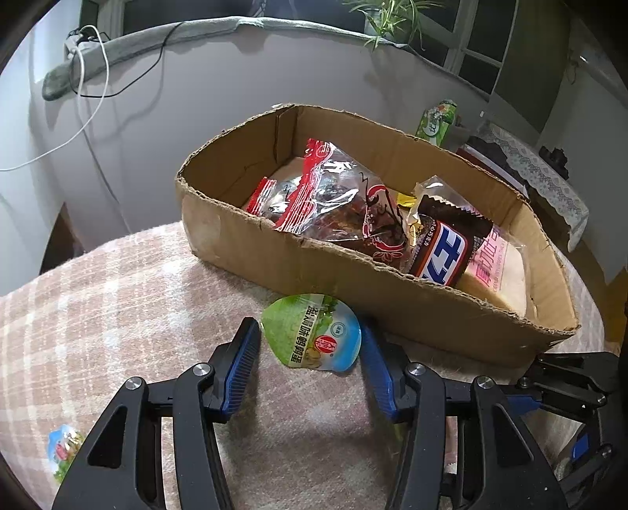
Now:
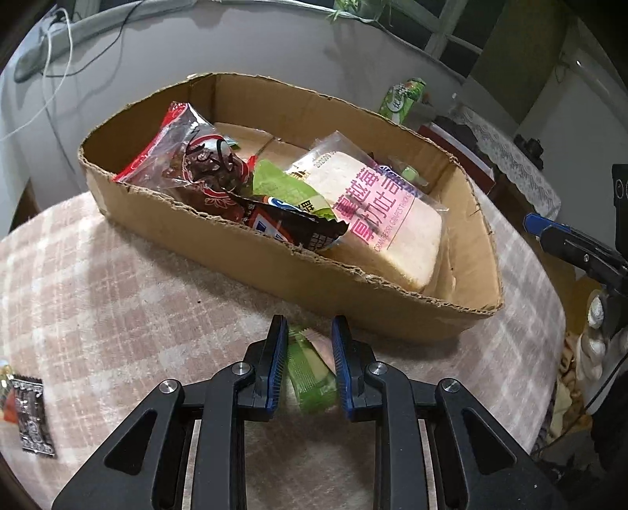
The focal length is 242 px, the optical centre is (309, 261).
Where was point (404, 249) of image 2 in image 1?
[507, 288]
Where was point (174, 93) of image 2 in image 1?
[264, 123]
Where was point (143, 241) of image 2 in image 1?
[262, 290]
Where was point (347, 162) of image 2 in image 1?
hidden
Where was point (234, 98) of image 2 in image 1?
[318, 132]
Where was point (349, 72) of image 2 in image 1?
[388, 99]
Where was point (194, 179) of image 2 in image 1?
[373, 233]
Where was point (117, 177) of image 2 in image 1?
[278, 226]
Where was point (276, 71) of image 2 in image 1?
[321, 100]
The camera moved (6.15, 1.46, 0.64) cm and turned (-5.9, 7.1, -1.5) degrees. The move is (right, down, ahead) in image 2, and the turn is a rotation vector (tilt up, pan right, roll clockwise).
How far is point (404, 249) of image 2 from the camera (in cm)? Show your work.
Same point in image 1: (507, 288)
Lens distortion: too large to triangulate
Depth: about 13.0 cm
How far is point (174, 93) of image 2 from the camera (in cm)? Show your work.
Same point in image 1: (264, 123)
Lens distortion: too large to triangulate
Depth: about 14.3 cm
